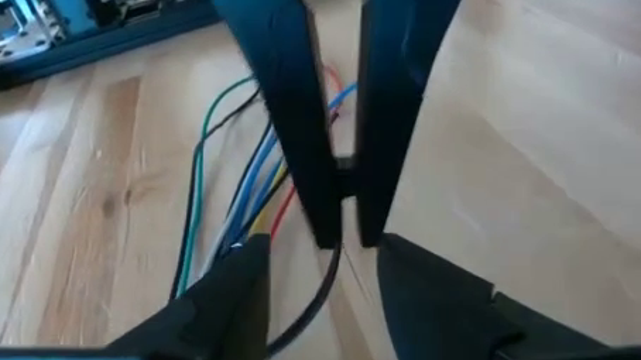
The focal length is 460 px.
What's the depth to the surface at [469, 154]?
203 mm
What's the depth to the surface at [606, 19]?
271 mm
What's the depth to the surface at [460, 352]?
68 mm
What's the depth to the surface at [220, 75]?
318 mm
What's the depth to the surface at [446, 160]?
203 mm
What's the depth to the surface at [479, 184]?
188 mm
